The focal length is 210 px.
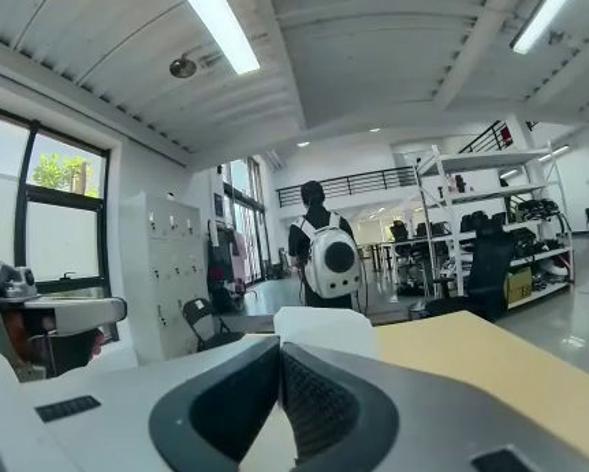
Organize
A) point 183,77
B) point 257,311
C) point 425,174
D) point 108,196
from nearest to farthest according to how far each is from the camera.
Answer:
point 183,77
point 108,196
point 425,174
point 257,311

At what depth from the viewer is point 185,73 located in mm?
1128

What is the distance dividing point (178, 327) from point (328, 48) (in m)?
2.987

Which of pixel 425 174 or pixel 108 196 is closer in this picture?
pixel 108 196

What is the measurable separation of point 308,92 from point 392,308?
2651 millimetres

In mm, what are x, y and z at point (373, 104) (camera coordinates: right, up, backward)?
(1040, 1703, -2353)

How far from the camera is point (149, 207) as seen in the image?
65.43 inches

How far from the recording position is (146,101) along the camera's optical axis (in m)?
1.643

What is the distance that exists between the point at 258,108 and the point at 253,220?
2.780 m

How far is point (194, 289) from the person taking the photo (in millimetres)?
2135

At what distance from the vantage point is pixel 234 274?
3.333 m

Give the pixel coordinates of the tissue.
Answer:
(323, 326)

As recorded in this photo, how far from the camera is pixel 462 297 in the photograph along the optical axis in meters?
1.477

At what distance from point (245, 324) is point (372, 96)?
324.9cm

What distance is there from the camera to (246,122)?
244.1 centimetres

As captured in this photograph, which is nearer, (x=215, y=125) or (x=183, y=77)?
(x=183, y=77)

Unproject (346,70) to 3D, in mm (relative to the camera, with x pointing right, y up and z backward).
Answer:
(545, 1692, -1769)

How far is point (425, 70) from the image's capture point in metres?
1.726
